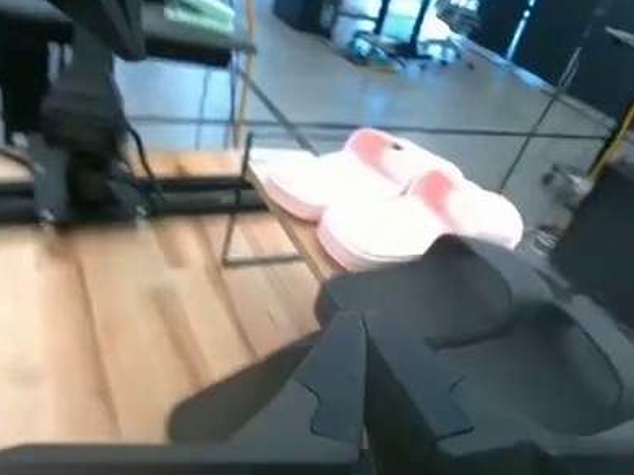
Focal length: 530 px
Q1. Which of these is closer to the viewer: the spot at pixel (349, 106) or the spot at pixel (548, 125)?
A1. spot at pixel (349, 106)

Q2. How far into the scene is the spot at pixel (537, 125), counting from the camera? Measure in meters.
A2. 4.18

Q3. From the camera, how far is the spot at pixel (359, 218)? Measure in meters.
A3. 0.47

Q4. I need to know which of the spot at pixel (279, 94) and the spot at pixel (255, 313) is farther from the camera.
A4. spot at pixel (279, 94)

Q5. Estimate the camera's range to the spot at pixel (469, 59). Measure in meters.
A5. 5.00

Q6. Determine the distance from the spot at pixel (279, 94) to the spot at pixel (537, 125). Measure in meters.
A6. 2.16

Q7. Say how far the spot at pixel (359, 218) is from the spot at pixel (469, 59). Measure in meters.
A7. 5.04

